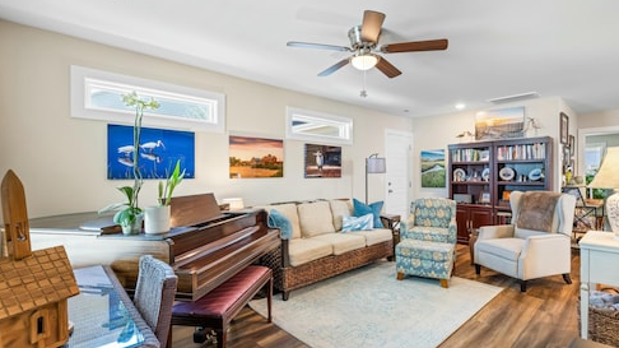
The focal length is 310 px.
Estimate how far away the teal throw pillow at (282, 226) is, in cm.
336.3
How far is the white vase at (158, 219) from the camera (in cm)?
183.4
